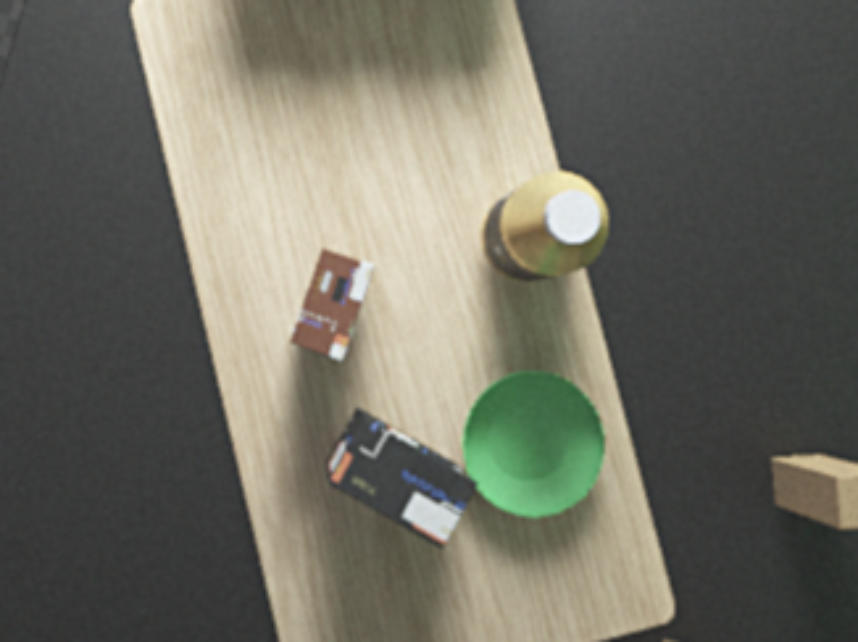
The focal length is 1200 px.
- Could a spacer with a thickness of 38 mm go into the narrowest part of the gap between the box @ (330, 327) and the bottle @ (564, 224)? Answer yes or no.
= Yes.
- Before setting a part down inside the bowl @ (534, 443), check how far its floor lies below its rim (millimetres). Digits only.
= 22
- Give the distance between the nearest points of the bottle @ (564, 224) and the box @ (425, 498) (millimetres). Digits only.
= 130
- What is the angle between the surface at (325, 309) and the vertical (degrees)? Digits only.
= 90
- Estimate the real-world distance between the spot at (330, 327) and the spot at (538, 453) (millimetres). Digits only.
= 190
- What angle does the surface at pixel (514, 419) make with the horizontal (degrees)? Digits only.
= 1
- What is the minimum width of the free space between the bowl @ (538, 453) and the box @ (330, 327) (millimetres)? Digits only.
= 95
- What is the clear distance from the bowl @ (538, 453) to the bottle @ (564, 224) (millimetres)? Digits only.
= 61
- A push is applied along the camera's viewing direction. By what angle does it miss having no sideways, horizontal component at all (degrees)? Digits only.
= 6
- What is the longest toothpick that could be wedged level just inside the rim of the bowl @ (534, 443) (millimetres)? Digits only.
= 95
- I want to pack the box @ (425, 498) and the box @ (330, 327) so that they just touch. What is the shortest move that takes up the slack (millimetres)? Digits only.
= 36
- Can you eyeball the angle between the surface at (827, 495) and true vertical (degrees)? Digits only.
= 2
